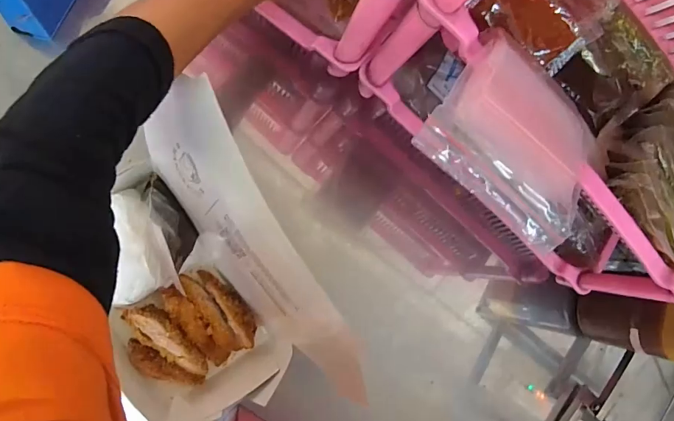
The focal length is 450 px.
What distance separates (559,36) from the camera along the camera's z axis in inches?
10.78

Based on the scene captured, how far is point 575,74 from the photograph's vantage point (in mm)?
285

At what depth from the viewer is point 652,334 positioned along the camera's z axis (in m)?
0.33

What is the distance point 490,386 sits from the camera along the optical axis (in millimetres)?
1447

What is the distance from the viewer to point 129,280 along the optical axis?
0.32 meters

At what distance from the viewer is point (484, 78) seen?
219mm

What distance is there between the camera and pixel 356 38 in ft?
1.01

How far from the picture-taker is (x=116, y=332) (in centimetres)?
35.5
